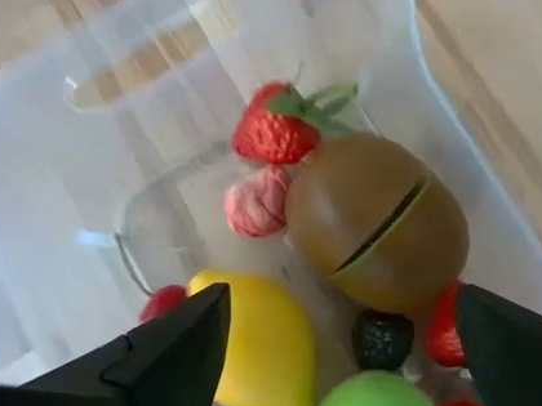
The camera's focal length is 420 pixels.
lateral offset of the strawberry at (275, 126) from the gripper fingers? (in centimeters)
2.4 centimeters left
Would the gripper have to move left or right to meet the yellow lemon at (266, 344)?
left
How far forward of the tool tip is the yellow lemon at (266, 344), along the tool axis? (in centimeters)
1.9 centimeters
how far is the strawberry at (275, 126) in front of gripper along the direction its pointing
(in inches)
2.1 inches
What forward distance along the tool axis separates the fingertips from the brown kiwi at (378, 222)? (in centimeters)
2.1 centimeters
